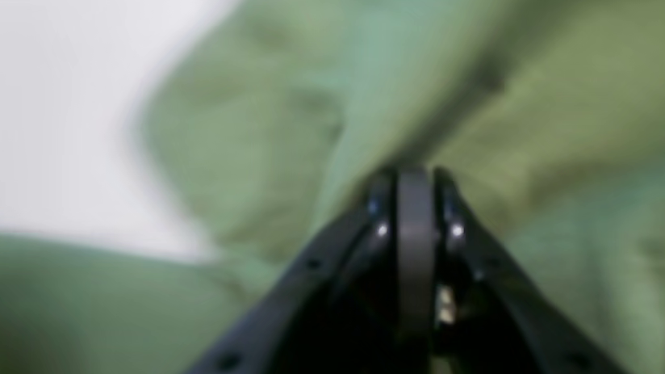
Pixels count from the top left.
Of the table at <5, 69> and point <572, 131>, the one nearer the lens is point <572, 131>.
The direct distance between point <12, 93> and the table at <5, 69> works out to 0.007 metres.
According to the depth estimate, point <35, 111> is 0.141 metres from the camera.
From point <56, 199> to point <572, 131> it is 0.148 metres.
